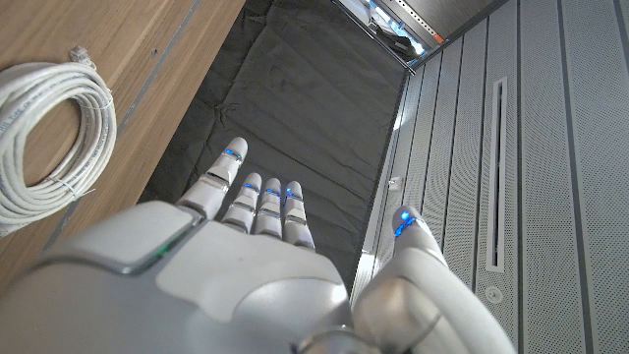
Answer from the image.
1. Compute the depth of the spot at pixel (66, 101) in camera coordinates. In centimetres, please. Leave out the unit.
22.5
2. Depth difference? the spot at pixel (321, 146) vs. the spot at pixel (110, 168). In centimetres, please. Leave out the unit.
61.3
3. With the spot at pixel (374, 109) as zero, what's the depth of the spot at pixel (447, 226)? In centimetres, please. Leave out the unit.
35.2
4. I'd like the distance from the camera to the spot at pixel (529, 190). In centimetres, please. Leave out the unit.
117.9
5. Give me the range from the camera to the spot at pixel (526, 218). In centimetres, please. Leave out the unit.
114.0
6. Can you estimate how far the spot at pixel (66, 101) is from the spot at pixel (529, 190)? In centimetres, please. Leave out the unit.
172.9
